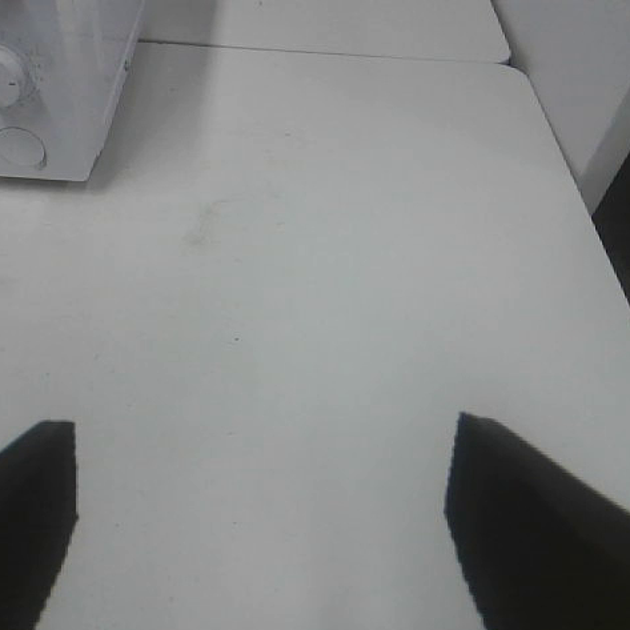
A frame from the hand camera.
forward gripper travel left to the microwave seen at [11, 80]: 35.5 cm
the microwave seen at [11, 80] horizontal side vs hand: left
